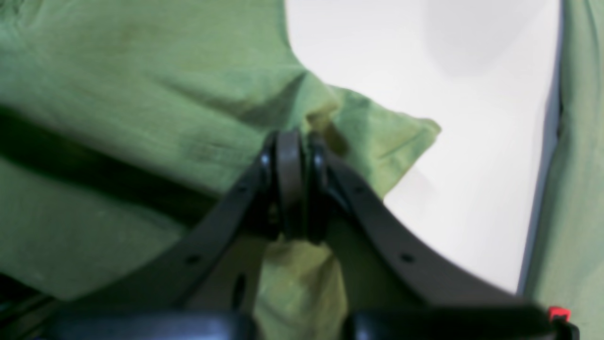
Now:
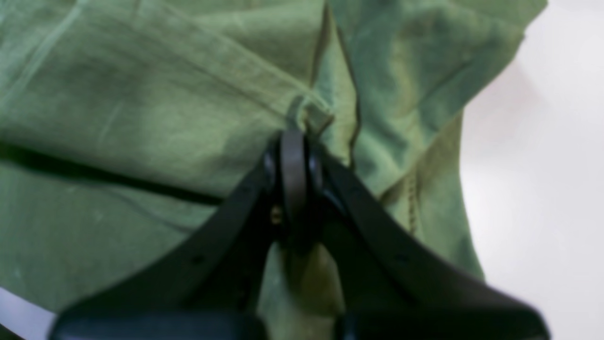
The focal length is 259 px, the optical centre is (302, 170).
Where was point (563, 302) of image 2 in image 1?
hidden
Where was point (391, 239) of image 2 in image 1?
on the gripper
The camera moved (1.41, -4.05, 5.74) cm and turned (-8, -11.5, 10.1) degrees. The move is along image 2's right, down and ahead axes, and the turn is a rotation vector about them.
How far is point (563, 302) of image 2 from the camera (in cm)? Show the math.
In image 1: hidden, so can't triangulate
Depth ≈ 12.8 cm
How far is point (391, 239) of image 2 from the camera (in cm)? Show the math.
In image 1: it moves with the camera, so can't triangulate
Depth ≈ 6.4 cm
